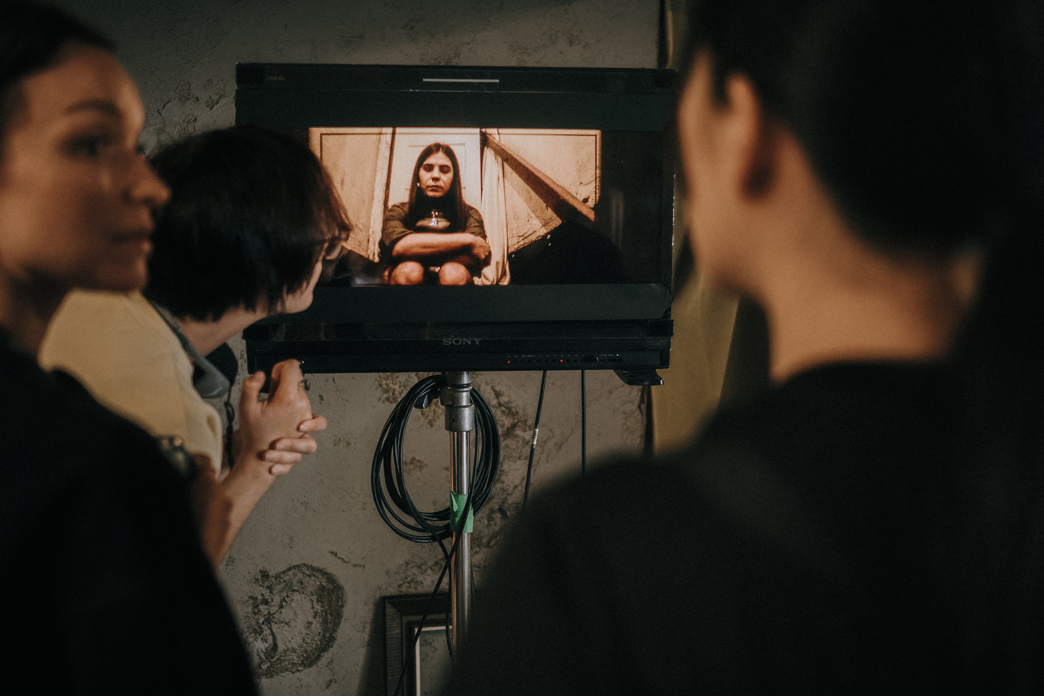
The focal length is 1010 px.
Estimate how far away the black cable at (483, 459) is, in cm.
153.0
